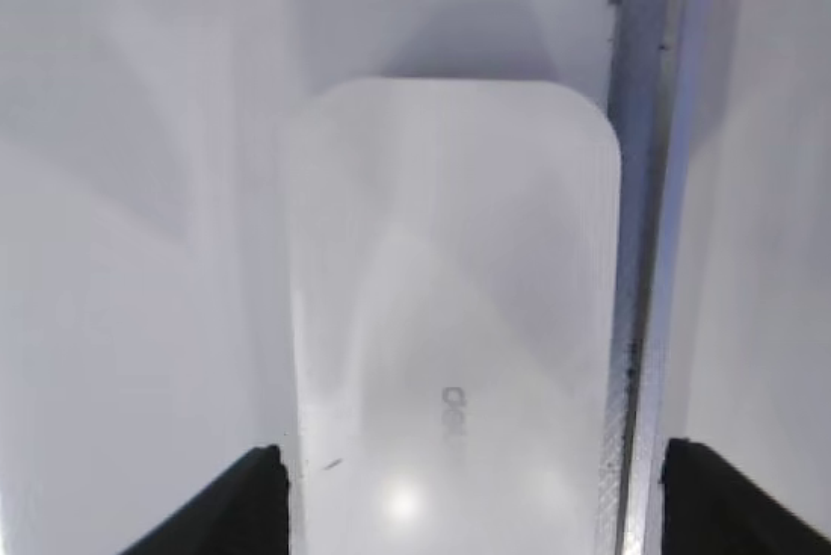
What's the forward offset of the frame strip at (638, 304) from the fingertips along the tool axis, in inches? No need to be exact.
3 in

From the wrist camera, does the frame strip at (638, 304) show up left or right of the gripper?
right

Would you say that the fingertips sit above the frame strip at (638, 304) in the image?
no

